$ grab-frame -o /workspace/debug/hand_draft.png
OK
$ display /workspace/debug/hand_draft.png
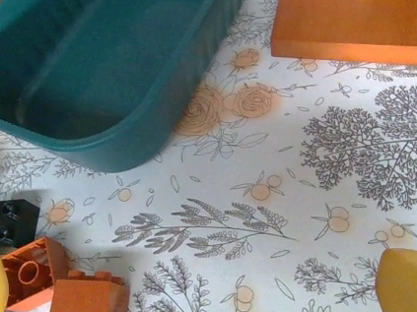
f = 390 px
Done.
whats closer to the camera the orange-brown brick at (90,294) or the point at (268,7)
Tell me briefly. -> The orange-brown brick at (90,294) is closer to the camera.
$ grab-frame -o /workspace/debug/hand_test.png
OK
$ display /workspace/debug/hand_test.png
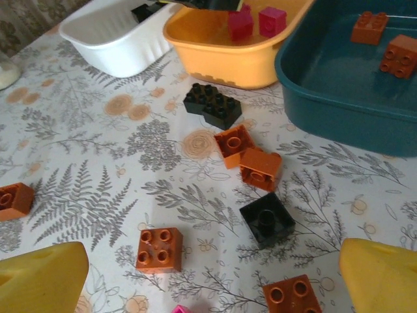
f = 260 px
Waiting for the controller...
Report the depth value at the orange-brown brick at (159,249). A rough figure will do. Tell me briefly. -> Its depth is about 201 millimeters.
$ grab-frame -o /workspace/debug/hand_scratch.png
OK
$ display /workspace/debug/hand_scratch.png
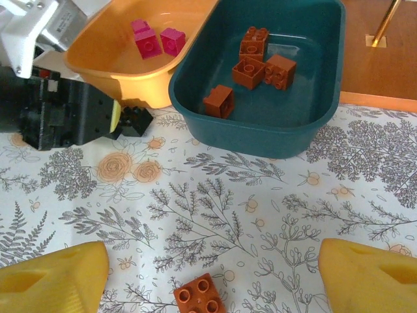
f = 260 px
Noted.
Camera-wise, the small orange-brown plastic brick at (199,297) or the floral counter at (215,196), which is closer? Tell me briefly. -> It's the small orange-brown plastic brick.
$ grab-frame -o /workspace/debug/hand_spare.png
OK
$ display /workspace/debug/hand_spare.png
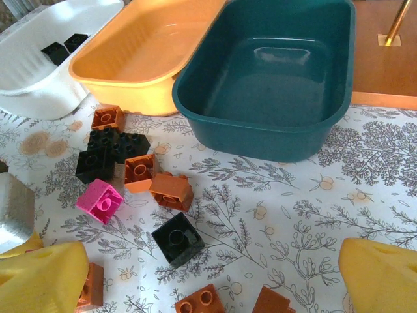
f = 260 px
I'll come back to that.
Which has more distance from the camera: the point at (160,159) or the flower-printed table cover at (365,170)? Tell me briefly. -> The point at (160,159) is deeper.
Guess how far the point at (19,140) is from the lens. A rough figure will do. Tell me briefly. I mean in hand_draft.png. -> It's roughly 296 millimeters from the lens.
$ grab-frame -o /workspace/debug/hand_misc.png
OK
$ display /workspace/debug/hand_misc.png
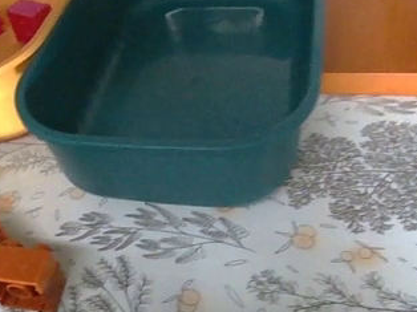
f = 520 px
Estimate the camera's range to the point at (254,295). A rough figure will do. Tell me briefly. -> Close to 260 millimeters.
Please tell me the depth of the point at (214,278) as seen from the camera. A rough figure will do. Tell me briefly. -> Its depth is about 267 millimeters.
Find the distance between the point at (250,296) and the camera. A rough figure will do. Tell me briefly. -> Roughly 259 millimeters from the viewpoint.
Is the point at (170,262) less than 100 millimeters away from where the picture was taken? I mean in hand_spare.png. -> No
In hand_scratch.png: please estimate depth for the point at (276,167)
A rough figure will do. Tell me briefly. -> Roughly 270 millimeters.
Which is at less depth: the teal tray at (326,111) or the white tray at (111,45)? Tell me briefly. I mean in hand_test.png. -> That's the teal tray.
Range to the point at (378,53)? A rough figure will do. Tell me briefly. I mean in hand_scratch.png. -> Roughly 324 millimeters from the viewpoint.
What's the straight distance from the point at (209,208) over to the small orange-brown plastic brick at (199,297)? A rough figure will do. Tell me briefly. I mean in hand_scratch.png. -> It's about 82 millimeters.
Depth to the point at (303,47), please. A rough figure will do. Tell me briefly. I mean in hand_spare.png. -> Around 360 millimeters.
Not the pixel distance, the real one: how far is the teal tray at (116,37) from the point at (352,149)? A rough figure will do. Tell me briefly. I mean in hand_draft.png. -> About 210 millimeters apart.
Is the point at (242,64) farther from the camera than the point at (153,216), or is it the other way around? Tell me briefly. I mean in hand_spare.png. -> The point at (242,64) is farther.
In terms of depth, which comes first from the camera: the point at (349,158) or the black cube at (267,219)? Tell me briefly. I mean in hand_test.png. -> The black cube at (267,219) is closer.
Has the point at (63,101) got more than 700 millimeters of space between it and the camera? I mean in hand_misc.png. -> No
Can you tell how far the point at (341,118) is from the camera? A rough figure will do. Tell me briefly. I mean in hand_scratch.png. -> Roughly 296 millimeters from the viewpoint.
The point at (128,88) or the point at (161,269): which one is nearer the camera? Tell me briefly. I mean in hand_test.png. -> Closer: the point at (161,269)
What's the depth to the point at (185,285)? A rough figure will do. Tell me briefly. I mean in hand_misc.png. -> The depth is 265 millimeters.
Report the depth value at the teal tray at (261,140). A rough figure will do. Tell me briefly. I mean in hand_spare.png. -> That's 226 millimeters.
